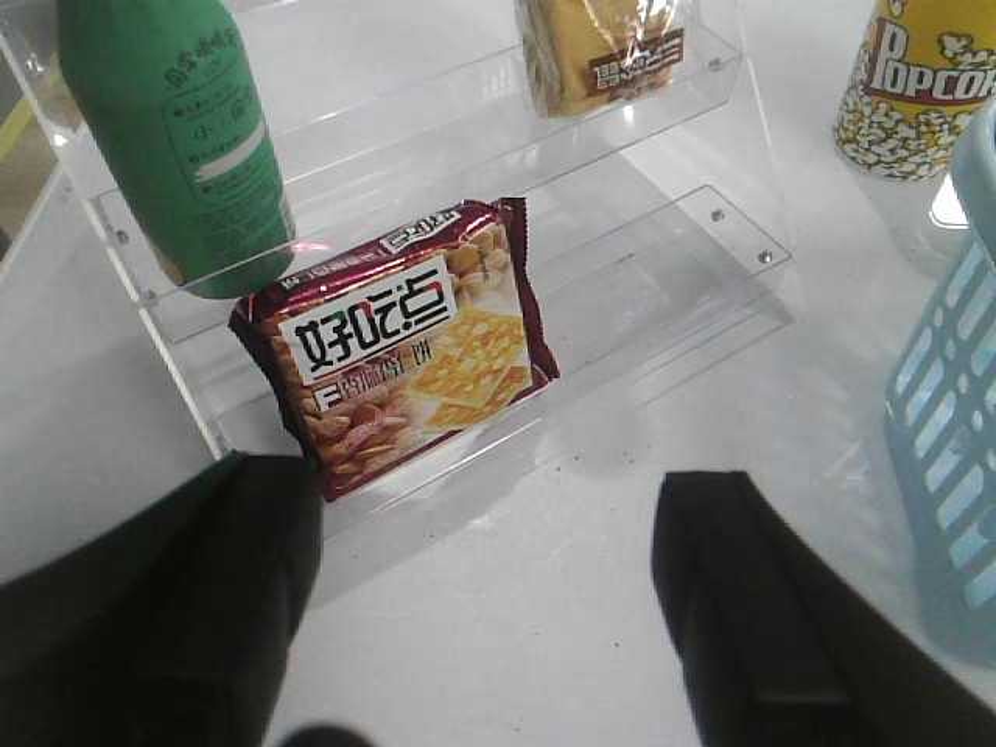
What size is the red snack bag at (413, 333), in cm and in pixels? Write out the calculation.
Actual span: about 13.2 cm
Edge pixels: (281, 403), (525, 274)
Span in the image = sqrt((525 - 281)^2 + (403 - 274)^2) = 276 px
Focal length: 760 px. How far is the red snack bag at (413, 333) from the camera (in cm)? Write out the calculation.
Depth = focal length * actual span / span in the image = 760 * 13.2 / 276 = 36.3 cm
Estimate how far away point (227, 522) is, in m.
0.097
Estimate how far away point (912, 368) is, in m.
0.397
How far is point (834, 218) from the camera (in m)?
0.534
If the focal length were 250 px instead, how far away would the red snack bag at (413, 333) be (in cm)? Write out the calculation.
Depth = focal length * actual span / span in the image = 250 * 13.2 / 276 = 12.0 cm
